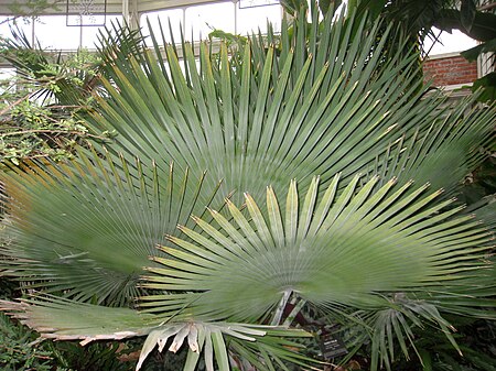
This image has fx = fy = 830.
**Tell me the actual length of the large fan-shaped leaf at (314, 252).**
1.30 m

